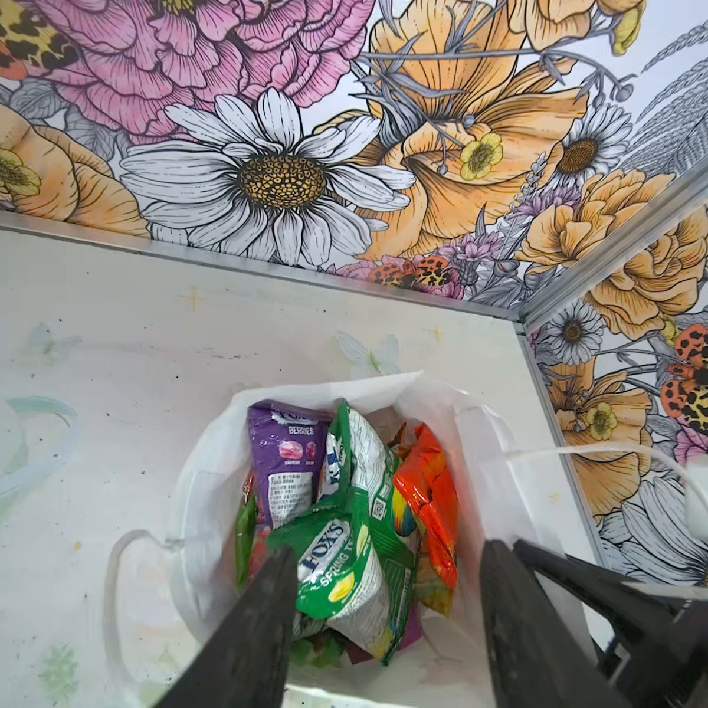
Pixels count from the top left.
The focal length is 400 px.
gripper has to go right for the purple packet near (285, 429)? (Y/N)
N

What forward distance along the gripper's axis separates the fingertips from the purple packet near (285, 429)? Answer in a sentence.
The remaining forward travel before the fingers are even with the purple packet near (285, 429) is 14.7 cm.

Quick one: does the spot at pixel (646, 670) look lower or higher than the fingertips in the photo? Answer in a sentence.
In the photo, the spot at pixel (646, 670) appears lower than the fingertips.

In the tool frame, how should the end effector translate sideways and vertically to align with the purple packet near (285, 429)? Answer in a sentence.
In the end effector's frame, pointing the fingers straight at the purple packet near (285, 429) calls for a shift of 6.7 cm to the left and 7.7 cm down.

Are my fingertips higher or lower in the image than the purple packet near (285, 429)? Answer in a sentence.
The fingertips are lower in the image.

